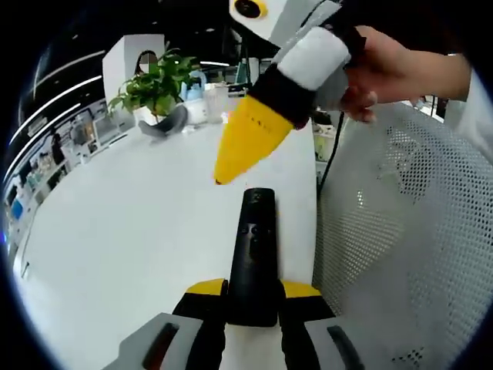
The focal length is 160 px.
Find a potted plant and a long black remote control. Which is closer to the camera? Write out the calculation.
Potted plant: at (151, 92), depth ≈ 37.5 cm
Long black remote control: at (254, 287), depth ≈ 9.9 cm
Compare the depths: 9.9 < 37.5
Closer to the camera: long black remote control
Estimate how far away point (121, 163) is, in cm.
34.3
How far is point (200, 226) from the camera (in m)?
0.175
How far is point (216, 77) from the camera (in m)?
3.661
